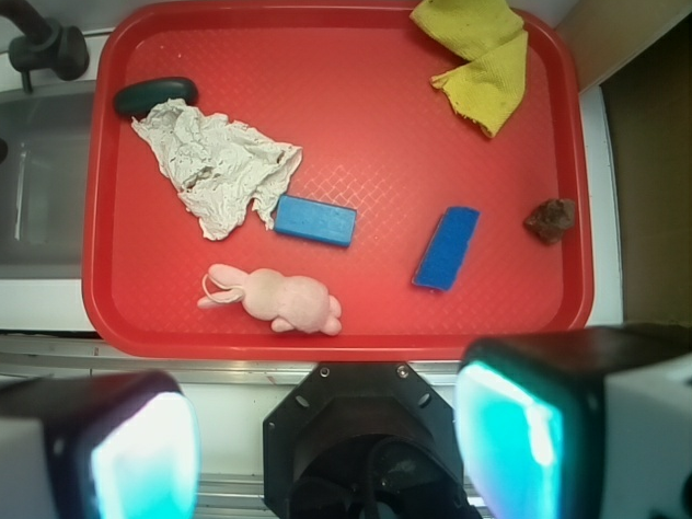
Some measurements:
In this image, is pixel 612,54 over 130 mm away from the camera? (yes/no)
Yes.
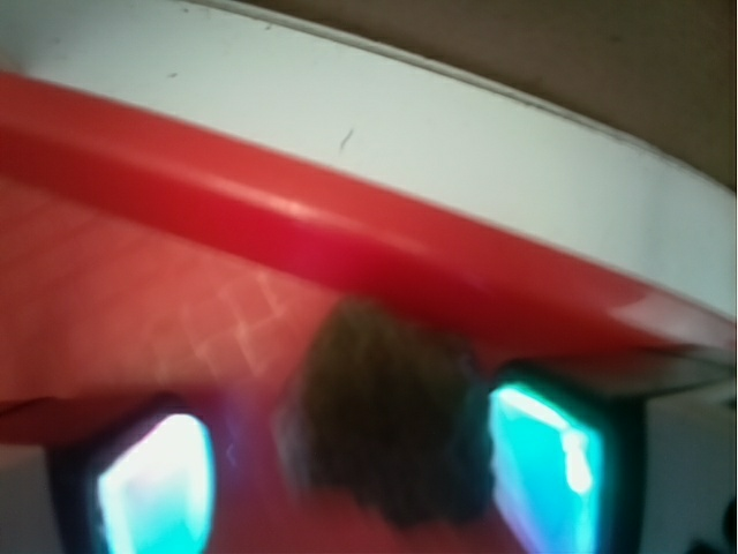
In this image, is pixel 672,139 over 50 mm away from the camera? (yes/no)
Yes.
